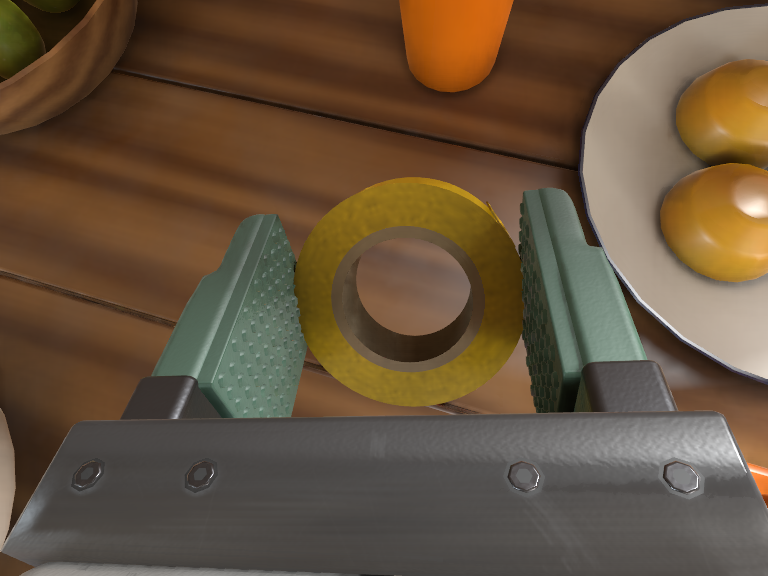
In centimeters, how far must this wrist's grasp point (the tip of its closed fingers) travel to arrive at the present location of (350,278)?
1.8

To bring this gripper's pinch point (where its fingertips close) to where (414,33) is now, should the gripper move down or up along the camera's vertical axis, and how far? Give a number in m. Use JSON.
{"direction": "up", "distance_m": 0.145}

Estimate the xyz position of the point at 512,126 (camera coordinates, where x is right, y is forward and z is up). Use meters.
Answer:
(0.085, 0.317, 0.106)

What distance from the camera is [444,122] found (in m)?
0.321

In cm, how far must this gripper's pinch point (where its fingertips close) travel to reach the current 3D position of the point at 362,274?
16.4

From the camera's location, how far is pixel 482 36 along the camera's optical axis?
0.280 metres

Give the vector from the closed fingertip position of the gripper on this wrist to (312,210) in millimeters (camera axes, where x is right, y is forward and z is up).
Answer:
(-52, 178, 42)

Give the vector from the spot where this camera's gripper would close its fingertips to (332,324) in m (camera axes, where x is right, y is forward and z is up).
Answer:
(-0.020, 0.001, -0.018)

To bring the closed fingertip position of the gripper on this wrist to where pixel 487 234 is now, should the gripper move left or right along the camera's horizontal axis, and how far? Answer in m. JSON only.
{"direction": "right", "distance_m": 0.020}

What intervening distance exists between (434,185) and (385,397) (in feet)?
0.198

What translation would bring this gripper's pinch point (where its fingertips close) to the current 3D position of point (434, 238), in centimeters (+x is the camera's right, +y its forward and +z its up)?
(0.7, -1.0, 0.4)

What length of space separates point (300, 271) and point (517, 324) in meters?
0.059

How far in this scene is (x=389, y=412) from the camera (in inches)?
10.59

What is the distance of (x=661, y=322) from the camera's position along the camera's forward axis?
25.7 cm

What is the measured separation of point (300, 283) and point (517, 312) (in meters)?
0.058

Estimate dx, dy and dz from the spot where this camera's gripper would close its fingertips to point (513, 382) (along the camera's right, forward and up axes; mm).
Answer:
(67, 138, -61)

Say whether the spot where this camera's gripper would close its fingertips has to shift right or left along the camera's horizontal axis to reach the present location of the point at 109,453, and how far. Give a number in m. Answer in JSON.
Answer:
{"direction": "left", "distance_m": 0.047}

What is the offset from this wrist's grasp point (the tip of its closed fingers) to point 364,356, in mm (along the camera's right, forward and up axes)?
(-11, 3, -27)

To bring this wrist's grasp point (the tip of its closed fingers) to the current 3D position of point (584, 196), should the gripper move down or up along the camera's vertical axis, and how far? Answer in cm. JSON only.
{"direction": "up", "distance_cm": 4.5}

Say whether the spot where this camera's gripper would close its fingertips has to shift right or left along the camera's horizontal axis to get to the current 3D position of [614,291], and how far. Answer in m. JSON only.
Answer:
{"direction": "right", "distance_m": 0.035}
